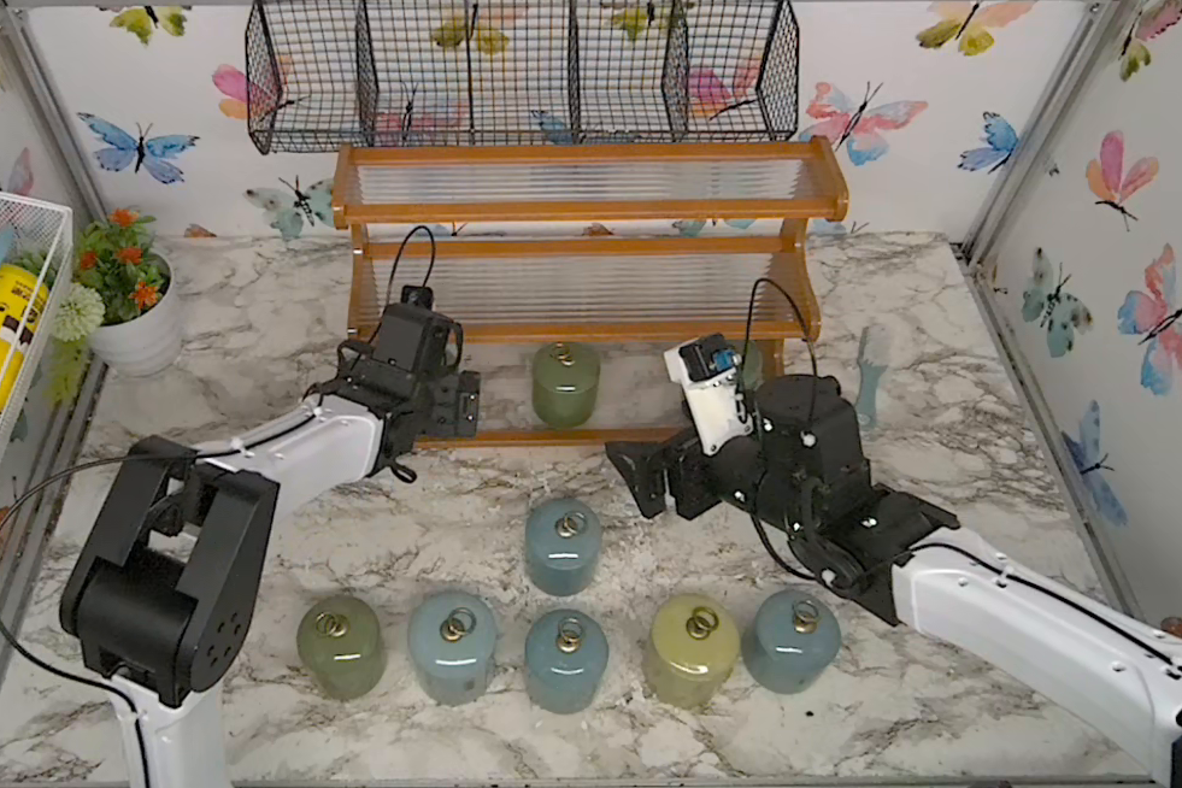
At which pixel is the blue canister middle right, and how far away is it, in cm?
(563, 535), 87.3 cm
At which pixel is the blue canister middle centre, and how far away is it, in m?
(793, 636), 0.822 m
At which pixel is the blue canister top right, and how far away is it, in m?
(566, 652), 0.803 m
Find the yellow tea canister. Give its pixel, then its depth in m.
(693, 637), 0.806 m
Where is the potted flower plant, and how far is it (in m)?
(122, 300), 1.031 m
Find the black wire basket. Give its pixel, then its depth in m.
(366, 66), 1.008 m
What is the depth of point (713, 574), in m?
0.94
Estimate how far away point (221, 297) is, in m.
1.19
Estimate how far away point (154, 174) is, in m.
1.18
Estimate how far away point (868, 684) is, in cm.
87.3
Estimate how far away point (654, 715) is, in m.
0.85
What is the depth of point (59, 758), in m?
0.83
